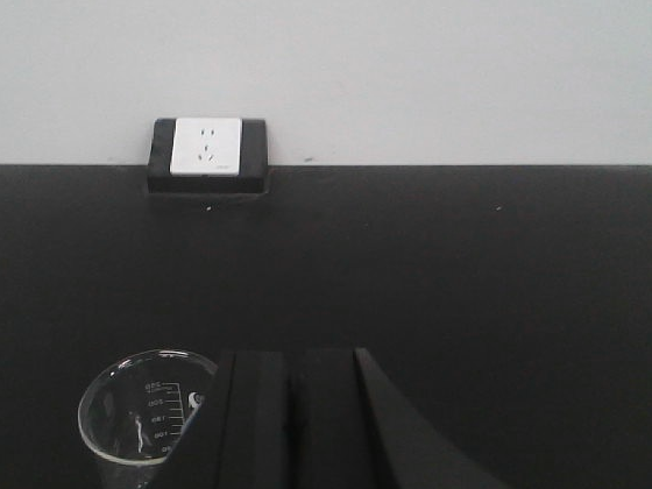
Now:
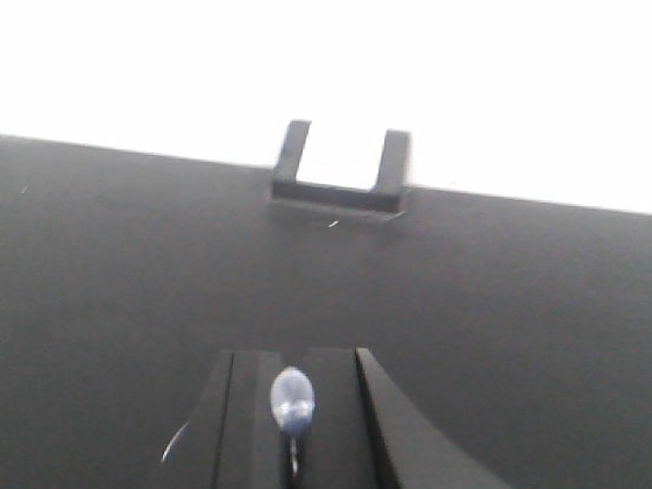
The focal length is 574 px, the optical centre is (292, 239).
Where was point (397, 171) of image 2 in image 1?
[259, 155]
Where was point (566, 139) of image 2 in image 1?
[393, 111]
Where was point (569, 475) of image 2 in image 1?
[404, 375]
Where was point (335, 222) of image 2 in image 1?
[210, 207]
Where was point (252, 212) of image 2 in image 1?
[132, 208]
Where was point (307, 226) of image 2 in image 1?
[186, 214]
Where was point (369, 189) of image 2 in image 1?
[237, 173]
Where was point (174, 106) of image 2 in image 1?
[39, 117]
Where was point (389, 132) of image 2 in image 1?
[245, 120]
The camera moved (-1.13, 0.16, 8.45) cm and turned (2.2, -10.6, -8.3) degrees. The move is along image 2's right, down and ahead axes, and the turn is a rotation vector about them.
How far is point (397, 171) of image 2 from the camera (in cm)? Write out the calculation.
In image 1: (259, 155)
Lens distortion: small
Without the rotation = (259, 155) rotated by (-2.2, 10.6, 8.3) degrees = (376, 181)
Disparity in x = 376 − 397 = -21 px
Pixels from centre = 376 − 292 = 84 px
Depth = (focal length × move right − pixels from centre × move ahead) / disparity = (574 × (-1.13) − 84 × 8.45) / (-21) = (-648.62 − 709.8) / (-21) = -1358.42 / (-21) = 64.7 cm
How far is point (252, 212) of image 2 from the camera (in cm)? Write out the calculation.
In image 1: (132, 208)
Lens distortion: small
Without the rotation = (132, 208) rotated by (-2.2, 10.6, 8.3) degrees = (246, 216)
Disparity in x = 246 − 252 = -6 px, too small to triangulate
Estimated depth ≈ 63.8 cm
